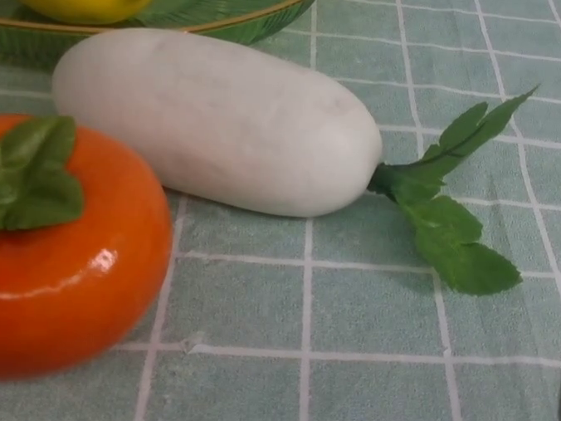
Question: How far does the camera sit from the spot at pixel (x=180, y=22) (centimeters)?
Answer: It's 37.8 centimeters away.

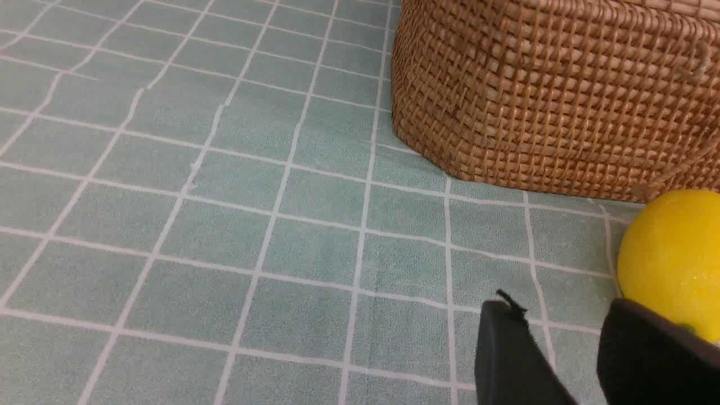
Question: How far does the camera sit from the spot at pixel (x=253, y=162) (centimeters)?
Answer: It's 29.0 centimeters away.

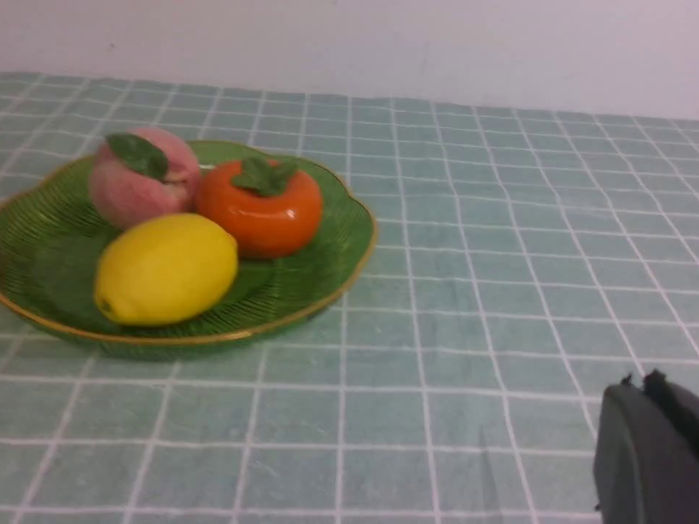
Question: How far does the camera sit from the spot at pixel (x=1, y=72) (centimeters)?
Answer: It's 75.1 centimeters away.

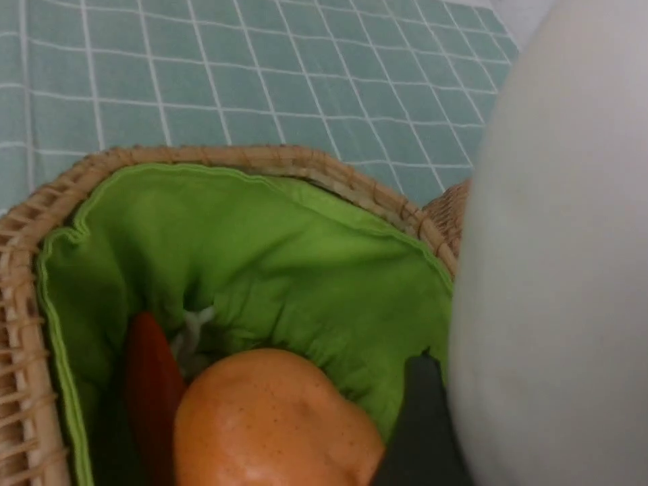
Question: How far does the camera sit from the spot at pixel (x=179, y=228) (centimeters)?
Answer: It's 24.0 centimeters away.

